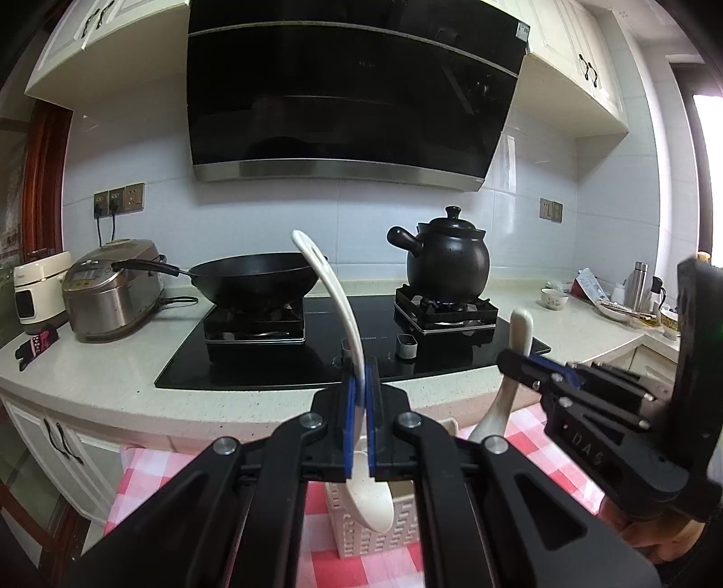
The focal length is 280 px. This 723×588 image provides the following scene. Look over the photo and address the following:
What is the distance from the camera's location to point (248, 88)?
0.500 m

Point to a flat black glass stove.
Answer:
(280,362)

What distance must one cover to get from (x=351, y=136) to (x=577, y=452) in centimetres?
77.0

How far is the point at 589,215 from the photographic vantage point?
99.2 cm

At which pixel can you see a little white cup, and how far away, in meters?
(555, 299), 0.788 meters

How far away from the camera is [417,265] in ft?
2.063

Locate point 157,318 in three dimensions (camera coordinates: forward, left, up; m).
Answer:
(0.625, 0.563, -0.058)

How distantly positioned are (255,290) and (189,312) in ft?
1.179

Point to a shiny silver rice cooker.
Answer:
(113,289)

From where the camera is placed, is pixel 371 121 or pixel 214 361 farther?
pixel 371 121

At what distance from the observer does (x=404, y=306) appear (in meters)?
0.712

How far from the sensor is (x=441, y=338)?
58.7 centimetres

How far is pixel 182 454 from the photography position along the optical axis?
0.334 meters

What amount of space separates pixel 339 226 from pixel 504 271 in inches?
28.06

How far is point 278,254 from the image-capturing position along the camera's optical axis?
28.01 inches

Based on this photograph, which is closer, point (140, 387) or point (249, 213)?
point (140, 387)

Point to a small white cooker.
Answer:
(36,289)

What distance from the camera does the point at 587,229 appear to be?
1.019 m

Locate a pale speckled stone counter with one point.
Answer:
(113, 375)

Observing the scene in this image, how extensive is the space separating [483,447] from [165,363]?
21.53 inches

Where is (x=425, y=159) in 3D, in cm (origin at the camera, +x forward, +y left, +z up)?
(73.6, -19.3, 40.5)

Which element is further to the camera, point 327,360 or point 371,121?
point 371,121
